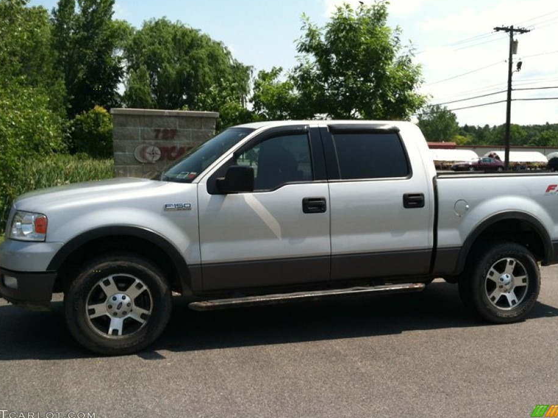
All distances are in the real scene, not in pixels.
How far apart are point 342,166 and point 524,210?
78.1 inches

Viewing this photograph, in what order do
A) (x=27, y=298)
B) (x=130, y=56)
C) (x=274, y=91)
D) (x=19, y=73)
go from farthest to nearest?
(x=130, y=56)
(x=19, y=73)
(x=274, y=91)
(x=27, y=298)

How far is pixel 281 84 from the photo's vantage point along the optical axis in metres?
14.8

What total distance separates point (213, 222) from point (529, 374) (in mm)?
2836

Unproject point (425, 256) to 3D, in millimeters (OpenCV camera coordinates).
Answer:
(1421, 465, 5850)

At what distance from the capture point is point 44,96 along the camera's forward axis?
12.9m

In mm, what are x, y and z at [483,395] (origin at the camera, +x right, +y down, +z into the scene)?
(1463, 1340, 4331)

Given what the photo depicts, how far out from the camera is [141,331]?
16.8ft

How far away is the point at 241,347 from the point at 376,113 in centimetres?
844

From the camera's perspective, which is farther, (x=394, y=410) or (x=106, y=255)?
(x=106, y=255)

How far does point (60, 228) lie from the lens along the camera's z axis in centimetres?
489

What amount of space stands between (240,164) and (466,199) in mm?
2284

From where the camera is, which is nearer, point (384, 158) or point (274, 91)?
point (384, 158)

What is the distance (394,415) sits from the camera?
3.98 m

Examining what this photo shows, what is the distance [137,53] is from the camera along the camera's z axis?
44.9 metres

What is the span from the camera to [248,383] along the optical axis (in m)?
4.52

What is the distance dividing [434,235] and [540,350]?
4.54ft

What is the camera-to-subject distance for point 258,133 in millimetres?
5566

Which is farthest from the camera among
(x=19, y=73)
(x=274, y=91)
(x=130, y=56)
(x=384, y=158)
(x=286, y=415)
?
(x=130, y=56)

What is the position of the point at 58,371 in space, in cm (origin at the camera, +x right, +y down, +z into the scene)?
(-170, 126, 469)

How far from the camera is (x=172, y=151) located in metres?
11.4

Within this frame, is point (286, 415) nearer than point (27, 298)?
Yes

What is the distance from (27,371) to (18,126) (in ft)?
23.9
